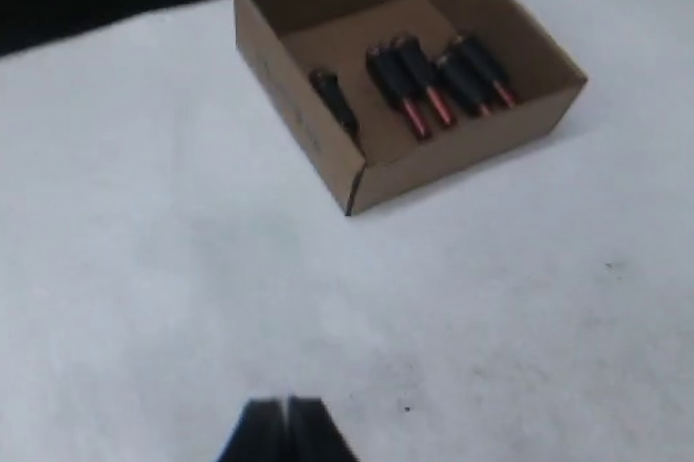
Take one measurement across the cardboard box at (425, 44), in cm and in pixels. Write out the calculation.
Actual size ≈ 19.1 cm
Edges: (276, 107), (521, 5)
Size in the image = √((521 - 276)² + (107 - 5)²) = 265 px
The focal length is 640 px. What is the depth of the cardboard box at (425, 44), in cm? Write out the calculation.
Depth = focal length × actual size / size in the image = 640 × 19.1 / 265 = 46.1 cm
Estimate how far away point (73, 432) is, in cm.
32.3
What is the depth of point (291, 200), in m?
0.42
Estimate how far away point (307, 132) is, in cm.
42.5
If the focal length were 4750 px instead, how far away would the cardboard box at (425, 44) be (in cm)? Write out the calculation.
Depth = focal length × actual size / size in the image = 4750 × 19.1 / 265 = 342.4 cm
